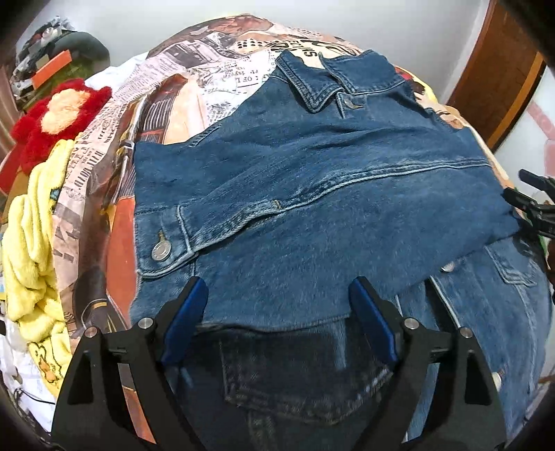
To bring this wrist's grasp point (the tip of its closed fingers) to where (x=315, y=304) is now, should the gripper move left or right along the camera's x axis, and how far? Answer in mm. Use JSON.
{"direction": "right", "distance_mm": 21}

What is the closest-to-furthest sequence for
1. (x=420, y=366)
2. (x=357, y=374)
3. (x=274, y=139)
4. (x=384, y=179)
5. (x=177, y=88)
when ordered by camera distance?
(x=420, y=366) < (x=357, y=374) < (x=384, y=179) < (x=274, y=139) < (x=177, y=88)

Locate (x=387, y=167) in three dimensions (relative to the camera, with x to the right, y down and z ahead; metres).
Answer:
(0.095, -0.049, 0.164)

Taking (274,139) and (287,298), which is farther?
(274,139)

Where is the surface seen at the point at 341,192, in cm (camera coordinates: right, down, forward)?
(4.5, -2.2, 14.8)

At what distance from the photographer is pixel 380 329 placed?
70 mm

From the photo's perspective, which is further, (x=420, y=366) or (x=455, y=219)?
(x=455, y=219)

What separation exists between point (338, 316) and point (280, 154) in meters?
0.138

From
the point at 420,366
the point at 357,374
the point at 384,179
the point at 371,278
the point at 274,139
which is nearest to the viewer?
the point at 420,366

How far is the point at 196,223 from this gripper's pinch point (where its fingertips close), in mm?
68

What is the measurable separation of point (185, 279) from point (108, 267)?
0.125 metres

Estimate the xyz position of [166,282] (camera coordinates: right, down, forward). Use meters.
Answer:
(-0.073, 0.039, 0.122)

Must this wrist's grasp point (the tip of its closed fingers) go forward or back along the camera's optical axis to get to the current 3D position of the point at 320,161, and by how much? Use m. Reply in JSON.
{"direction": "forward", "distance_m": 0.040}

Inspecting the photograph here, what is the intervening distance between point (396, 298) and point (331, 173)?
0.339 feet

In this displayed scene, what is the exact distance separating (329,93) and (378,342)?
24.8 cm

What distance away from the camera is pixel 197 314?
0.306 ft

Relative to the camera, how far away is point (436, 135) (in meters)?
0.199

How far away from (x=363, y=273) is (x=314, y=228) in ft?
0.142

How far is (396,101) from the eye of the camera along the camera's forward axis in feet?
0.764

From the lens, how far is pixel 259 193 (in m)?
0.154

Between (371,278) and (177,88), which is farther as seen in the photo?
(177,88)

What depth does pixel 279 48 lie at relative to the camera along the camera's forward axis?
32.0cm

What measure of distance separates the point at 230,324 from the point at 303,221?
0.080 m

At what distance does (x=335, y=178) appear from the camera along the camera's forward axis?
0.156 meters

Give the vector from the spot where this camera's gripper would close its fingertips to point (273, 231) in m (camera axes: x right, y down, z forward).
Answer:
(-0.003, -0.029, 0.008)

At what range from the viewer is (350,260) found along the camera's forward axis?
0.414 ft

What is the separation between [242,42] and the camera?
0.397 m
